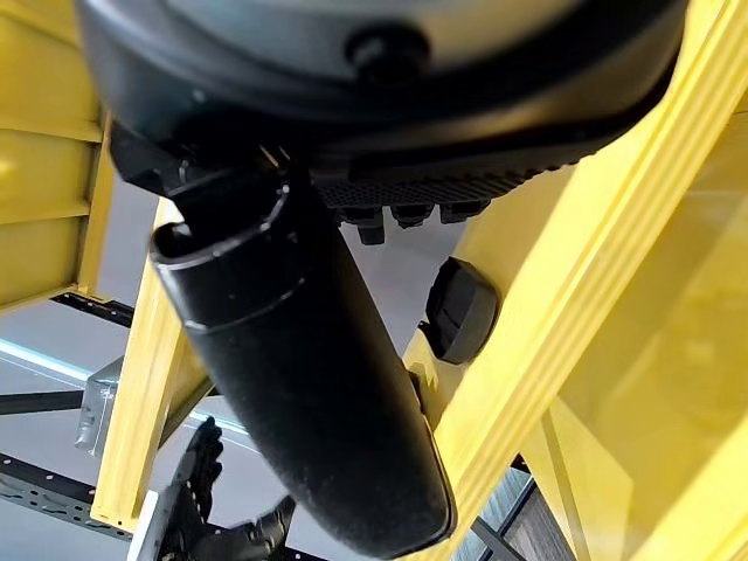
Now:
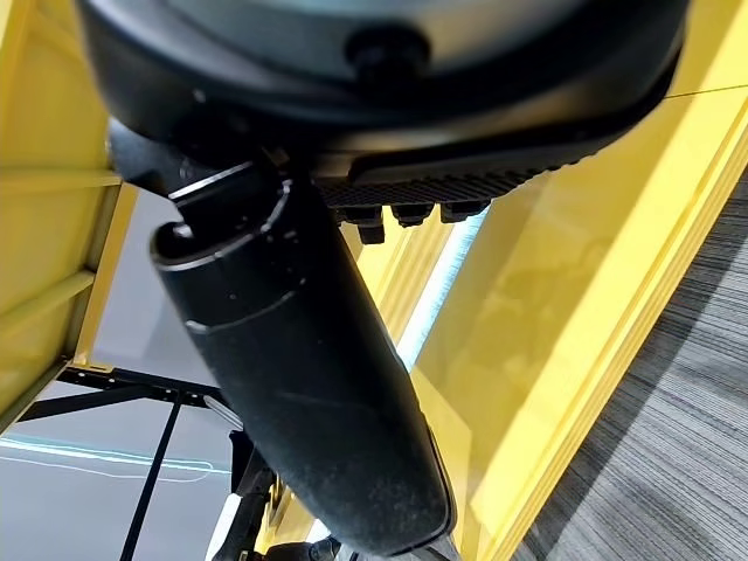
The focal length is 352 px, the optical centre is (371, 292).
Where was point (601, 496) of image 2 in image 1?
out of view
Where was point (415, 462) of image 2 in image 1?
on the gripper
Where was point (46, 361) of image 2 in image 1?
hidden
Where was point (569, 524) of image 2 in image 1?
out of view
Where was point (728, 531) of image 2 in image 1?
out of view
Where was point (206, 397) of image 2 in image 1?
hidden
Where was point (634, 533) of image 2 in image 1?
out of view
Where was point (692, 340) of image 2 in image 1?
out of view
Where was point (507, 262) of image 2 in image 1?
[692, 285]
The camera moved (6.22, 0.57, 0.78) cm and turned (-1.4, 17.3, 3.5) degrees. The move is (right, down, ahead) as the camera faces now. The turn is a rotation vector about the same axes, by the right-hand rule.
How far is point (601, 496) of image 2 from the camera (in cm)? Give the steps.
Same point in image 1: out of view, so can't triangulate
Depth ≈ 61.7 cm
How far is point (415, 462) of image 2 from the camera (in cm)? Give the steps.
Same point in image 1: it moves with the camera, so can't triangulate
Depth ≈ 8.3 cm
